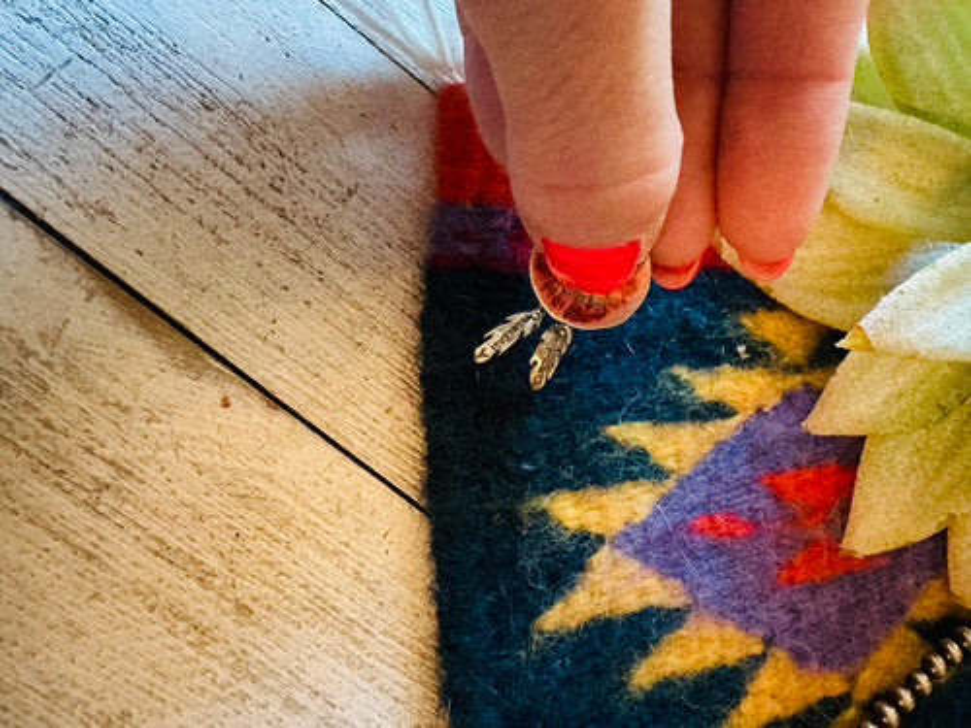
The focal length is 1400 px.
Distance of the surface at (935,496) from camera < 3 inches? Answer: No
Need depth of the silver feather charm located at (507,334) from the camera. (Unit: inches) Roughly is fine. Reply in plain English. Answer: The camera is 7 inches from the silver feather charm located at (507,334).
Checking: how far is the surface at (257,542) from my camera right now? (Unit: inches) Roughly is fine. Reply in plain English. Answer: The surface at (257,542) sits about 6 inches away.
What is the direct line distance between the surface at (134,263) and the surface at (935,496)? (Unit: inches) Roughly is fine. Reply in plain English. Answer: I'd say 4 inches.
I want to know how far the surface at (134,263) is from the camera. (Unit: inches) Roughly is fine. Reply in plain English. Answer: The surface at (134,263) sits about 6 inches away.
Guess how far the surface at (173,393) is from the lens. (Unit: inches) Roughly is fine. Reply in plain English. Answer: 6 inches, roughly.
